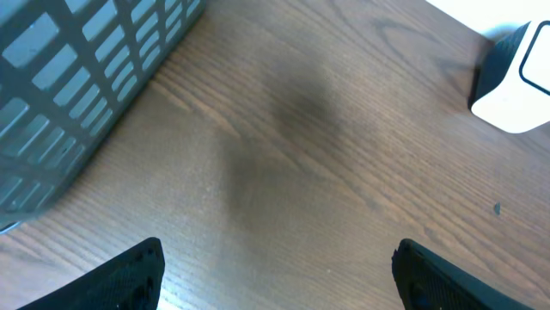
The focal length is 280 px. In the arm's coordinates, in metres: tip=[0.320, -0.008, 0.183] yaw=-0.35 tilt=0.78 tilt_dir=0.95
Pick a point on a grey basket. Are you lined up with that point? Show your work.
Grey basket: pixel (84, 47)
Spot straight below the gripper: (225, 244)
Gap right in the image ≈ -0.097 m
Gap up in the image ≈ 0.107 m
Image right, in the arm's axes = (cos(yaw), sin(yaw)) = (cos(-0.35), sin(-0.35)) = (0.939, -0.343)
Image up, in the arm's axes = (-sin(yaw), cos(yaw)) = (0.343, 0.939)
Move = gap right × image right + gap up × image up = -0.097 × (0.939, -0.343) + 0.107 × (0.343, 0.939) = (-0.054, 0.134) m
Target = tip + move = (0.320, -0.008) + (-0.054, 0.134) = (0.266, 0.126) m
Length of the move = √((-0.054)² + 0.134²) = 0.144 m
Lined up (within 0.02 m)? 0.144 ≥ 0.02, so no
